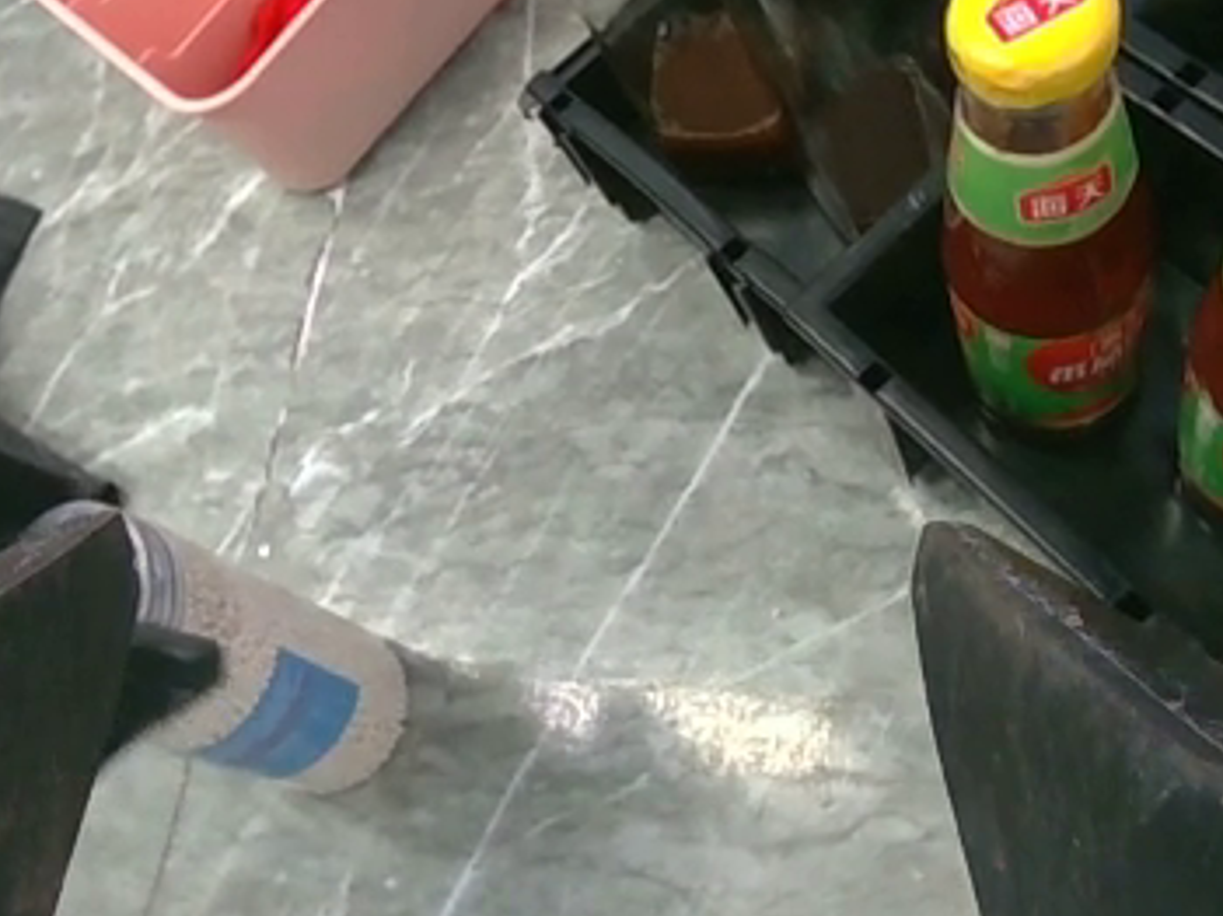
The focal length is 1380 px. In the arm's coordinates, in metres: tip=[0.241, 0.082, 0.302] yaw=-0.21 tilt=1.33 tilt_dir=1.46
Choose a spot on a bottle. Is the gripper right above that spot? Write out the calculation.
Bottle: at (1046, 211)
Spot straight below the gripper: (944, 837)
Error right in the picture: about 0.058 m
Error up in the picture: about 0.118 m
Picture right, in the arm's axes = (cos(yaw), sin(yaw)) = (cos(-0.21), sin(-0.21)) = (0.978, -0.208)
Picture up, in the arm's axes = (-sin(yaw), cos(yaw)) = (0.208, 0.978)
Move = error right * picture right + error up * picture up = 0.058 * (0.978, -0.208) + 0.118 * (0.208, 0.978) = (0.081, 0.103) m
Goal = tip + move = (0.241, 0.082) + (0.081, 0.103) = (0.322, 0.185) m
Length of the move = sqrt(0.081^2 + 0.103^2) = 0.131 m
Lined up (within 0.02 m)? 0.131 >= 0.02, so no
